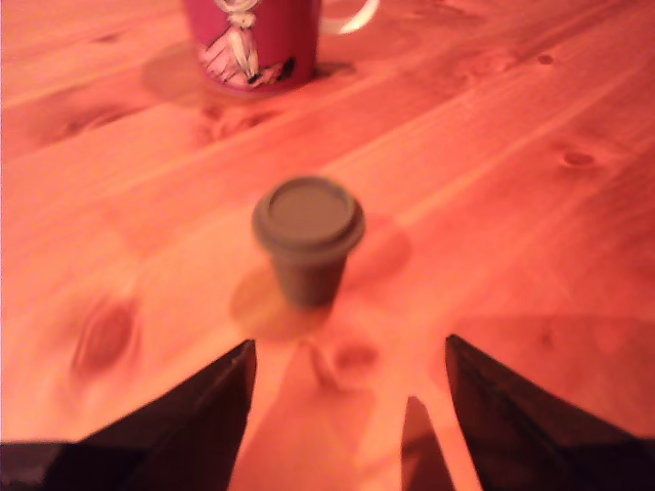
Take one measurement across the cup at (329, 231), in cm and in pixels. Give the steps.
Real size ≈ 3.0 cm
Edges: (271, 259), (363, 215)
Apparent size = sqrt((363 - 271)^2 + (259 - 215)^2) = 102 px
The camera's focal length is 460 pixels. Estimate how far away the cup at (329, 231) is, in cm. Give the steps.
Distance from the camera = focal length * real size / apparent size = 460 * 3.0 / 102 = 13.5 cm
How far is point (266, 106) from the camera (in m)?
0.251
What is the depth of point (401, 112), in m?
0.250
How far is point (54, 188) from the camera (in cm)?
20.5
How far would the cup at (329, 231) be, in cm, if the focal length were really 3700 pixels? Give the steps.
Distance from the camera = focal length * real size / apparent size = 3700 * 3.0 / 102 = 108.8 cm
